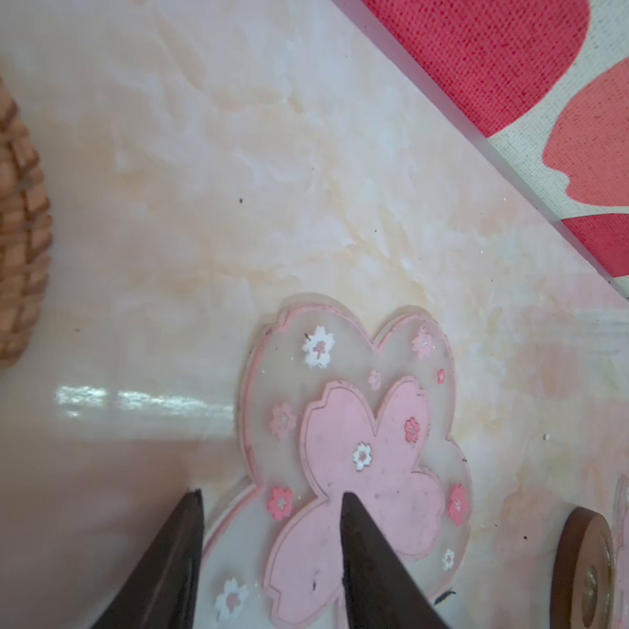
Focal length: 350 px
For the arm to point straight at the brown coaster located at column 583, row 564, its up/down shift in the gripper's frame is 7.2 inches down.
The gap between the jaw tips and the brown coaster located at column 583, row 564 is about 11.9 inches.
